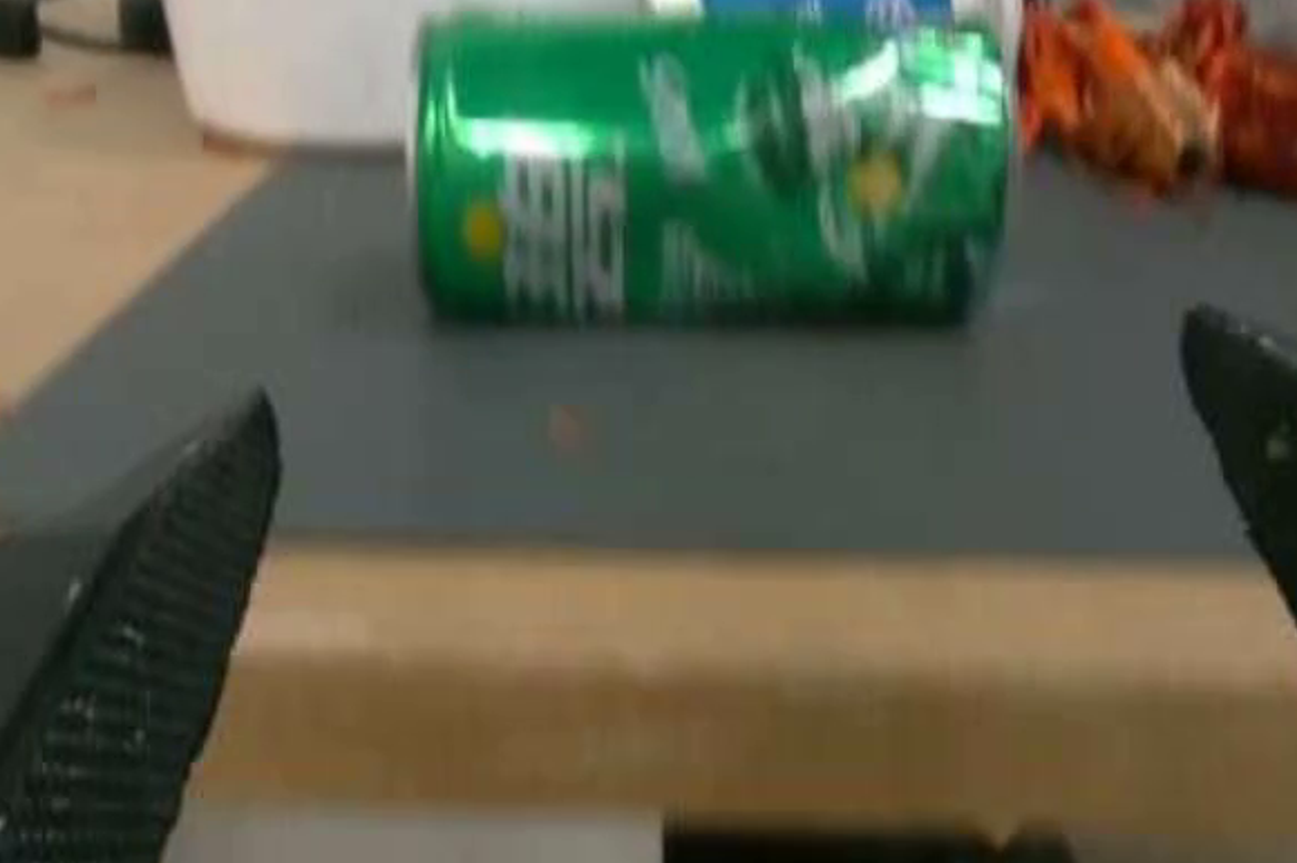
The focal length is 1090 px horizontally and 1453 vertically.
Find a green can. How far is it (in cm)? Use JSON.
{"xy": [645, 171], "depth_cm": 25.8}
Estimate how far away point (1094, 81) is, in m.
0.429
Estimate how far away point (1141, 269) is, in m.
0.316
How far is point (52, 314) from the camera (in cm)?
30.7
